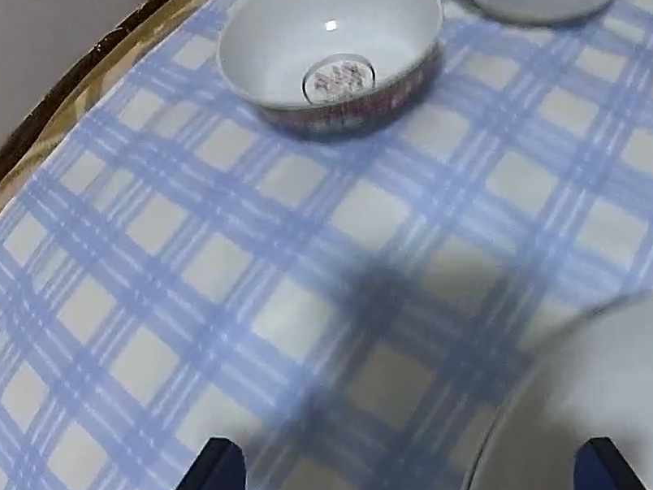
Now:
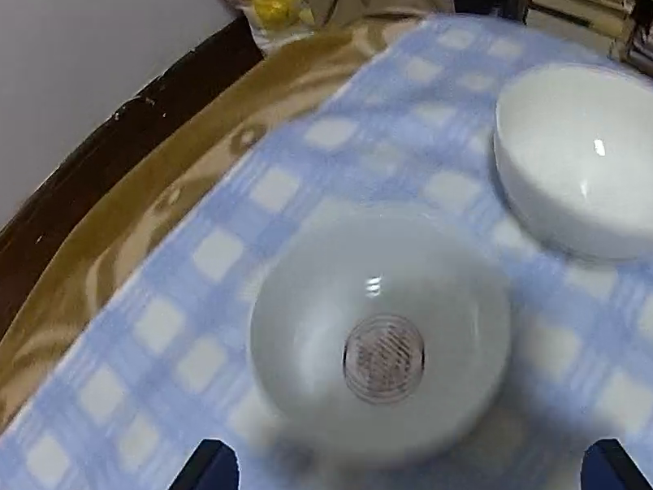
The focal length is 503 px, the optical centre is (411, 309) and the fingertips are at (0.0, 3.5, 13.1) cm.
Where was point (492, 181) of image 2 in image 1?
out of view
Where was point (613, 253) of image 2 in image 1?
[549, 13]
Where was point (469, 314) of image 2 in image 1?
[416, 39]
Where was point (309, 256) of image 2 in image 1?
[273, 0]
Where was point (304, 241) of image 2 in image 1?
out of view
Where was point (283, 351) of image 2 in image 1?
[247, 79]
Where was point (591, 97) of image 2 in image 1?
out of view
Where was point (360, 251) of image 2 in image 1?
out of view
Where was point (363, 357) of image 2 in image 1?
[320, 84]
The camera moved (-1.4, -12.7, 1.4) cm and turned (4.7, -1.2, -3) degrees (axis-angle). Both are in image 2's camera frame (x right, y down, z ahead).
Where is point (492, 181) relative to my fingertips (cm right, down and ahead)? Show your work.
Match in image 1: out of view, so can't triangulate
Estimated depth: about 30.2 cm
Right of the camera: about 5.0 cm
Down from the camera: about -7.9 cm
Offset = (right, down, depth) - fingertips = (5.0, -7.9, 30.2) - (0.0, 3.5, 13.1) = (5.0, -11.4, 17.1) cm
Would closing now pinch that exact spot? no
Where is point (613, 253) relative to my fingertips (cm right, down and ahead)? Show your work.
Match in image 1: (549, 13)
Lens distortion: too large to triangulate
Estimated depth: about 24.5 cm
Right of the camera: about 10.5 cm
Down from the camera: about -2.9 cm
Offset = (right, down, depth) - fingertips = (10.5, -2.9, 24.5) - (0.0, 3.5, 13.1) = (10.5, -6.4, 11.4) cm
Would closing now pinch that exact spot? no
